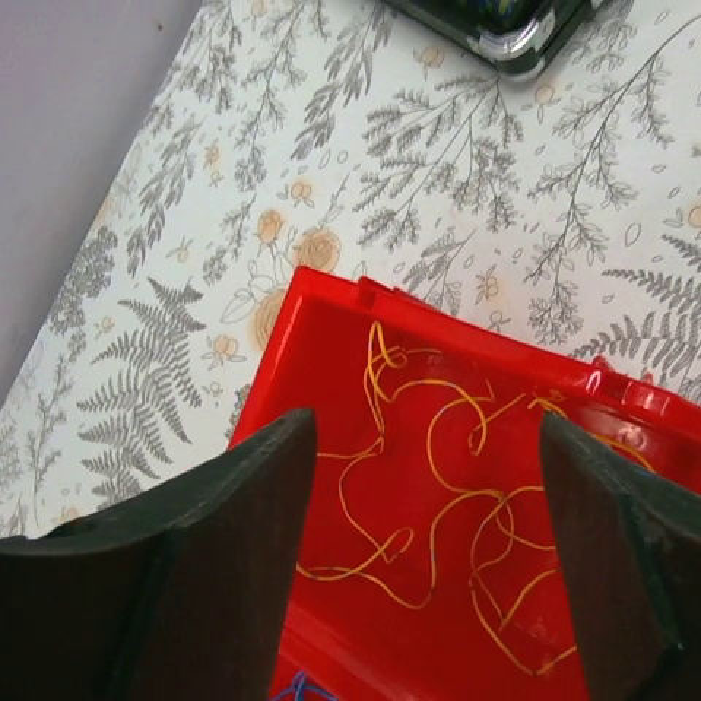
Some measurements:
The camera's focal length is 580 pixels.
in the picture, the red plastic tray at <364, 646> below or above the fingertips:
below
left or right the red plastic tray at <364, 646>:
left
